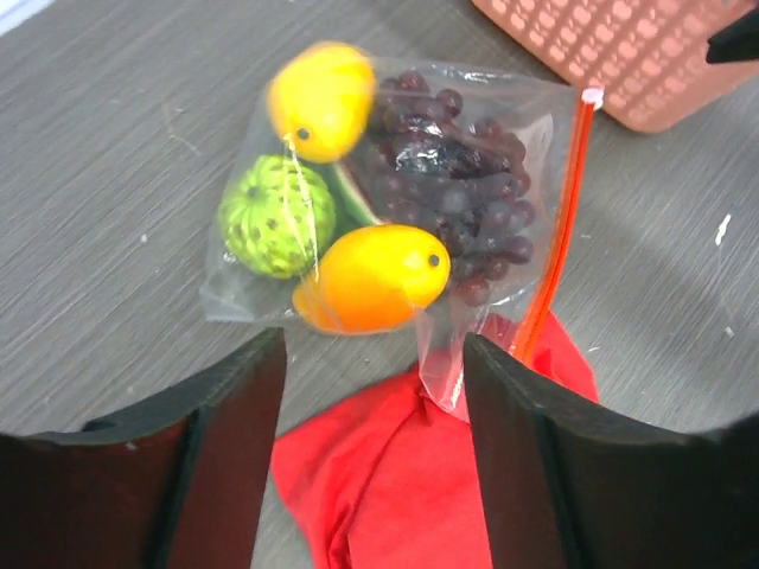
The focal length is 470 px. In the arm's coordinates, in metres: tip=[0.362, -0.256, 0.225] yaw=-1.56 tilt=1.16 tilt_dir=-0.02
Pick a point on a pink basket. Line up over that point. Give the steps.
Pink basket: pixel (617, 53)
Where the gripper would land: (350, 383)
Offset right in the picture ≈ 0.197 m
Offset up in the picture ≈ 0.249 m
Picture right, in the arm's axes = (cos(yaw), sin(yaw)) = (cos(-1.56), sin(-1.56)) = (0.011, -1.000)
Picture up, in the arm's axes = (-sin(yaw), cos(yaw)) = (1.000, 0.011)
Move = offset right × picture right + offset up × picture up = 0.197 × (0.011, -1.000) + 0.249 × (1.000, 0.011) = (0.251, -0.194) m
Goal = tip + move = (0.362, -0.256) + (0.251, -0.194) = (0.613, -0.450) m
Length of the move = √(0.251² + (-0.194)²) = 0.317 m
Lined up before the move (within 0.02 m)? 0.317 ≥ 0.02, so no
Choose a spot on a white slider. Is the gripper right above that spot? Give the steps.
White slider: pixel (591, 97)
Where the gripper would land: (350, 383)
Offset right in the picture ≈ 0.166 m
Offset up in the picture ≈ 0.202 m
Picture right, in the arm's axes = (cos(yaw), sin(yaw)) = (cos(-1.56), sin(-1.56)) = (0.011, -1.000)
Picture up, in the arm's axes = (-sin(yaw), cos(yaw)) = (1.000, 0.011)
Move = offset right × picture right + offset up × picture up = 0.166 × (0.011, -1.000) + 0.202 × (1.000, 0.011) = (0.204, -0.164) m
Goal = tip + move = (0.362, -0.256) + (0.204, -0.164) = (0.566, -0.420) m
Length of the move = √(0.204² + (-0.164)²) = 0.262 m
Lined up (within 0.02 m)? 0.262 ≥ 0.02, so no
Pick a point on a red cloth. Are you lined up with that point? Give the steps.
Red cloth: pixel (403, 474)
Where the gripper would land: (350, 383)
Offset right in the picture ≈ 0.031 m
Offset up in the picture ≈ -0.057 m
Picture right, in the arm's axes = (cos(yaw), sin(yaw)) = (cos(-1.56), sin(-1.56)) = (0.011, -1.000)
Picture up, in the arm's axes = (-sin(yaw), cos(yaw)) = (1.000, 0.011)
Move = offset right × picture right + offset up × picture up = 0.031 × (0.011, -1.000) + (-0.057) × (1.000, 0.011) = (-0.057, -0.032) m
Goal = tip + move = (0.362, -0.256) + (-0.057, -0.032) = (0.305, -0.288) m
Length of the move = √((-0.057)² + (-0.032)²) = 0.065 m
Lined up (within 0.02 m)? 0.065 ≥ 0.02, so no
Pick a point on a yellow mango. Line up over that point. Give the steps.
Yellow mango: pixel (320, 101)
Where the gripper would land: (350, 383)
Offset right in the picture ≈ -0.026 m
Offset up in the picture ≈ 0.156 m
Picture right, in the arm's axes = (cos(yaw), sin(yaw)) = (cos(-1.56), sin(-1.56)) = (0.011, -1.000)
Picture up, in the arm's axes = (-sin(yaw), cos(yaw)) = (1.000, 0.011)
Move = offset right × picture right + offset up × picture up = -0.026 × (0.011, -1.000) + 0.156 × (1.000, 0.011) = (0.156, 0.028) m
Goal = tip + move = (0.362, -0.256) + (0.156, 0.028) = (0.518, -0.228) m
Length of the move = √(0.156² + 0.028²) = 0.158 m
Lined up before the move (within 0.02 m)? 0.158 ≥ 0.02, so no
